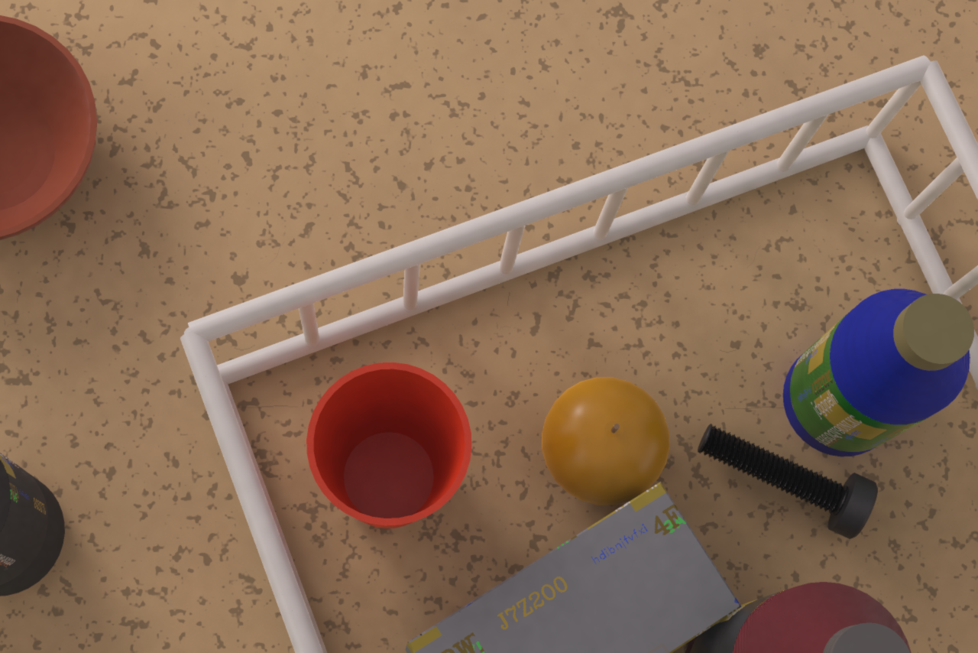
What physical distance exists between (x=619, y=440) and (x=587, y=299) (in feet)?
0.325

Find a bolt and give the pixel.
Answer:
(797, 480)

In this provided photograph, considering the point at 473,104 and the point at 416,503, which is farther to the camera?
the point at 473,104

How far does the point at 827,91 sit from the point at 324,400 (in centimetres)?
27.0

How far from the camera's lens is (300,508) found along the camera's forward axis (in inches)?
30.45

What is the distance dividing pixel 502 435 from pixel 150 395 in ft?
0.569

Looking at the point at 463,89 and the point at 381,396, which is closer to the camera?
the point at 381,396

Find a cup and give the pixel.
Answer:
[389, 444]

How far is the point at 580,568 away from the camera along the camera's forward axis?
702 mm

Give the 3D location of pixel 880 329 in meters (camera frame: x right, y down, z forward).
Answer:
(0.168, 0.001, 0.685)

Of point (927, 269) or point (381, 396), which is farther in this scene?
point (927, 269)

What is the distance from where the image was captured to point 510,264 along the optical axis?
30.67 inches

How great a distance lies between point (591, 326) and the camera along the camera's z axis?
80.5 cm

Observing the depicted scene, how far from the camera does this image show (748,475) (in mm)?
777

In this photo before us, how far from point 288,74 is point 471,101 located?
9.6cm

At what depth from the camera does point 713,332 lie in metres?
0.808

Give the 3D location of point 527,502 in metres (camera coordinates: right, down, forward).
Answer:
(0.019, 0.086, 0.781)

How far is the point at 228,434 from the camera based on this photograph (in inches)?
26.66

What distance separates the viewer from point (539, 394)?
0.795 metres
